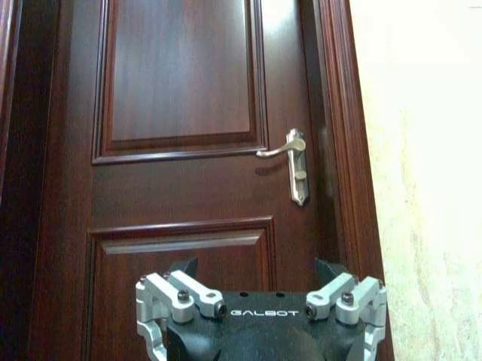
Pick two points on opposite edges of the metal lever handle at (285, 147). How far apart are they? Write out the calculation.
Physical size ≈ 11.5 cm
Edges: (256, 153), (305, 143)
Size in pixels = sqrt((305 - 256)^2 + (153 - 143)^2) = 50 px
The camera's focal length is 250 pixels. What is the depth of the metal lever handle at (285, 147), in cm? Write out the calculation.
Distance = focal length * physical size / size in pixels = 250 * 11.5 / 50 = 57.5 cm
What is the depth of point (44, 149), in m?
0.596
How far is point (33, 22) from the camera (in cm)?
58.1
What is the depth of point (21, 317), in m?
0.517
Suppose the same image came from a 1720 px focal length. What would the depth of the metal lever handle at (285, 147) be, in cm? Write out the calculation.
Distance = focal length * physical size / size in pixels = 1720 * 11.5 / 50 = 395.6 cm
